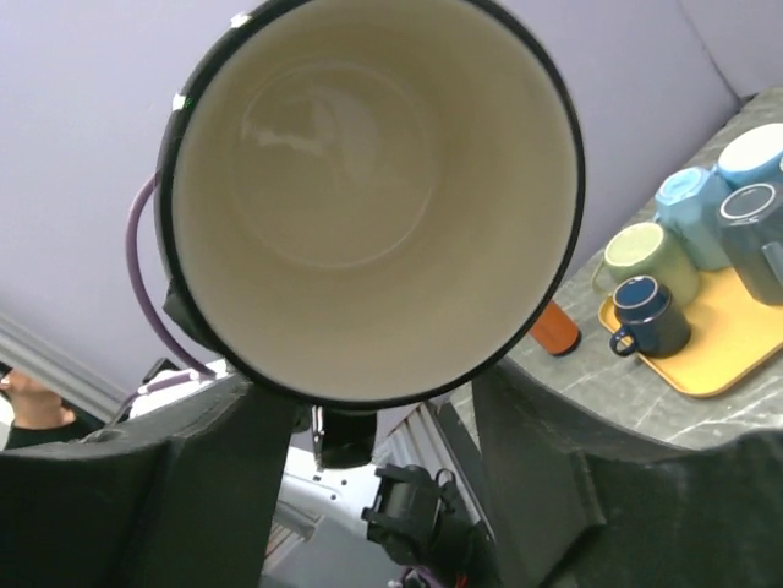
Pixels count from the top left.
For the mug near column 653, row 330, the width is 2.9 inches.
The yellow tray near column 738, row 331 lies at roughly 20.0 inches from the camera.
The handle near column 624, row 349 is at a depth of 22.5 inches.
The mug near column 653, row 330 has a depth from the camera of 20.8 inches.
